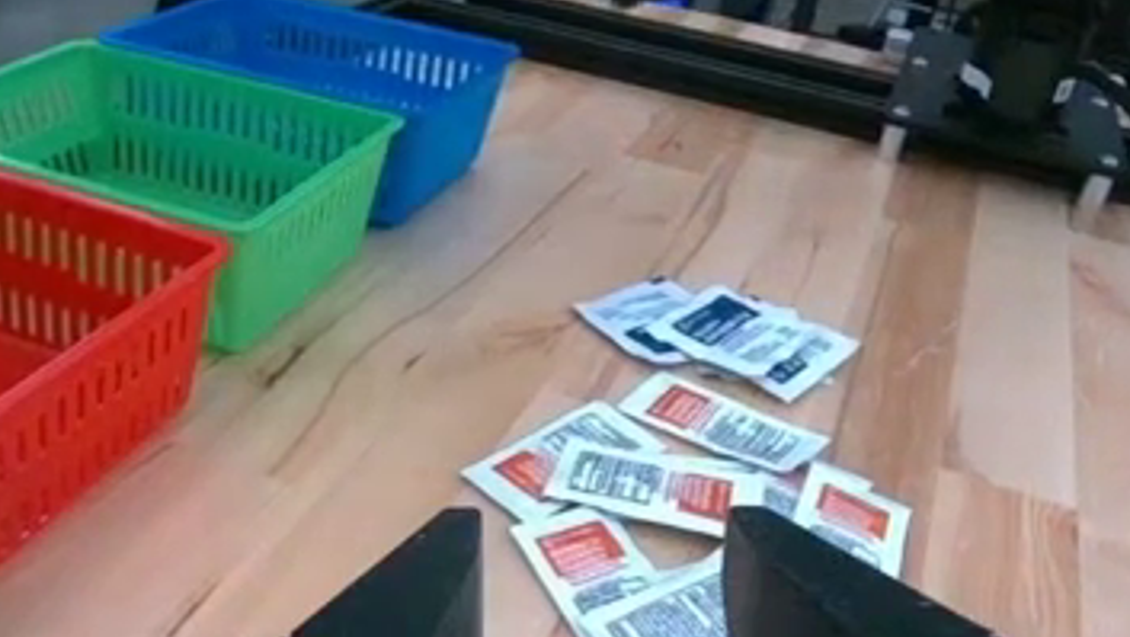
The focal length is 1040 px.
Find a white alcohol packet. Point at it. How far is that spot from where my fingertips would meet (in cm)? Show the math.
Where the fingertips would meet: pixel (612, 562), depth ≈ 11.0 cm
White alcohol packet: pixel (683, 408), depth ≈ 35.2 cm
Forward = object depth - fingertip depth = 35.2 - 11.0 = 24.2 cm
Right of the fingertips ≈ 4.7 cm
Down from the fingertips ≈ -1.0 cm
Straight-line distance = √(forward² + right² + down²) = √(24.2² + 4.7² + (-1.0)²) = 24.7 cm
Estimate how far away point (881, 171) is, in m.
0.550
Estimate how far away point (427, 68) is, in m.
0.496
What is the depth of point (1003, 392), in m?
0.382
